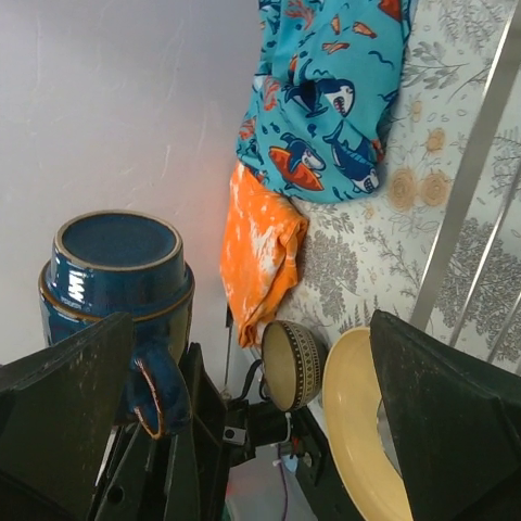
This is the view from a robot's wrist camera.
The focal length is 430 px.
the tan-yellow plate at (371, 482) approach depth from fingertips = 2.9 cm.
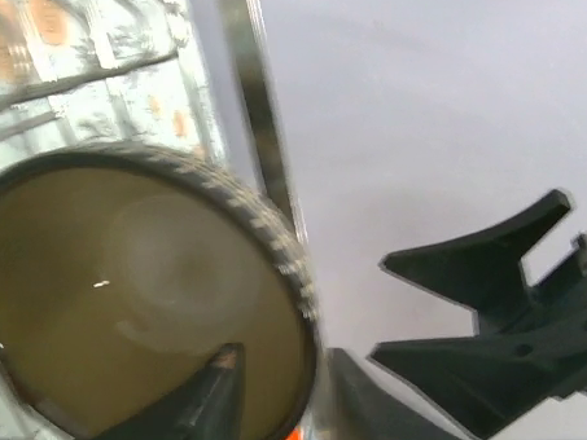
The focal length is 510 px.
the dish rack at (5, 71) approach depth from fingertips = 13.0 cm.
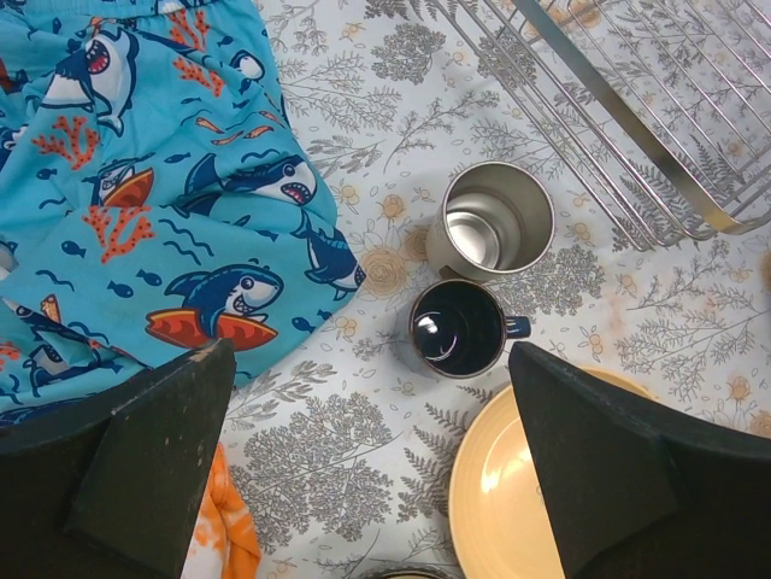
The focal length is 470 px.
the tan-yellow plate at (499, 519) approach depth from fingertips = 1.4 cm.
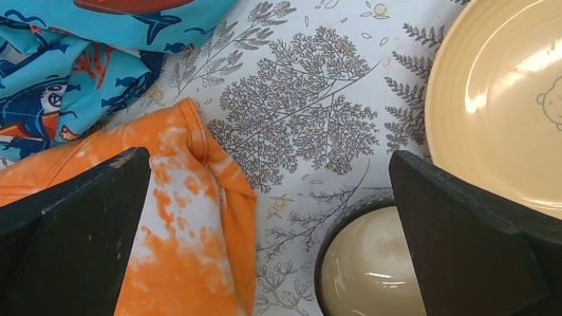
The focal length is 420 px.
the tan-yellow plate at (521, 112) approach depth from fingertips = 9.1 cm.
